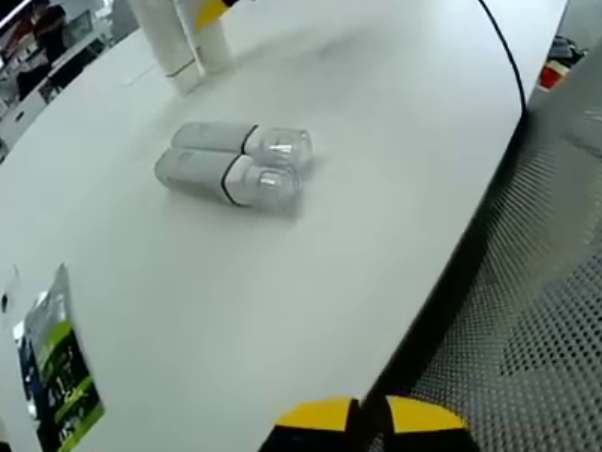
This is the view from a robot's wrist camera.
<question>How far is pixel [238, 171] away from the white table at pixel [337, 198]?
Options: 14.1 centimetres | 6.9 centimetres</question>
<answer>6.9 centimetres</answer>
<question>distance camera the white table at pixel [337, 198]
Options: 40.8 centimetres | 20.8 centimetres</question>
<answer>20.8 centimetres</answer>
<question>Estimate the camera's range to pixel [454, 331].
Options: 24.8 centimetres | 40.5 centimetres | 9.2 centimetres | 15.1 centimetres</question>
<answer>15.1 centimetres</answer>
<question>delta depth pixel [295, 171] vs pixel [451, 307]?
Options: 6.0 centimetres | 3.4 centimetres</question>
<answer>6.0 centimetres</answer>
